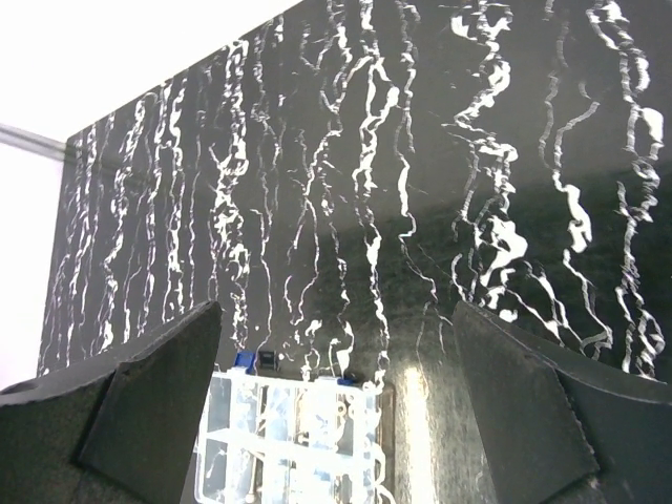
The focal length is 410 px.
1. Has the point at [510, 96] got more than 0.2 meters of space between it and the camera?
yes
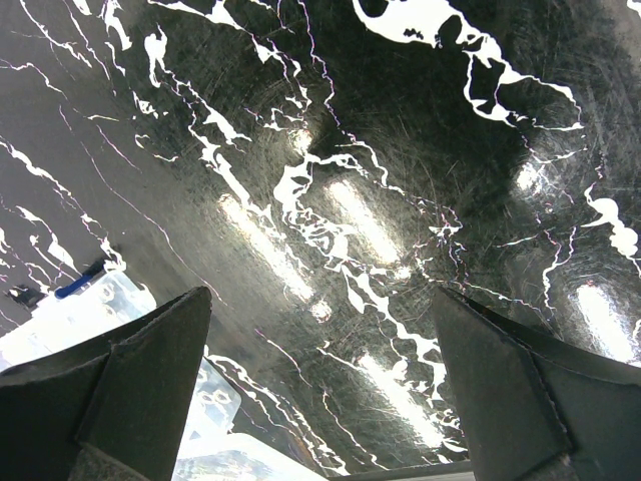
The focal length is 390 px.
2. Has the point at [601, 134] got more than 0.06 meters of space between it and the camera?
yes
